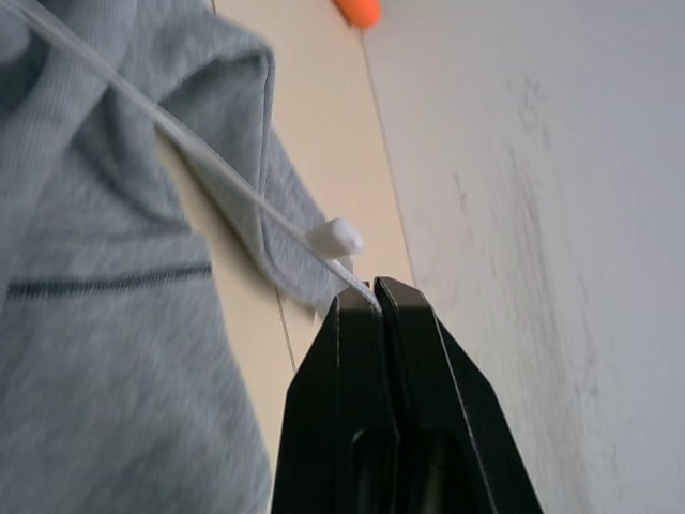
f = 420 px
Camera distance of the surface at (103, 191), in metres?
0.162 metres

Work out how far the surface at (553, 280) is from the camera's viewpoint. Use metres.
0.586 metres

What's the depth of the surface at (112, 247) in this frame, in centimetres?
16.0 centimetres

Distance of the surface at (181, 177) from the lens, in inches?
8.4 inches

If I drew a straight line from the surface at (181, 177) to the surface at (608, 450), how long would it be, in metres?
0.642 metres

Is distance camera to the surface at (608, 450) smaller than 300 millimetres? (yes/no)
no

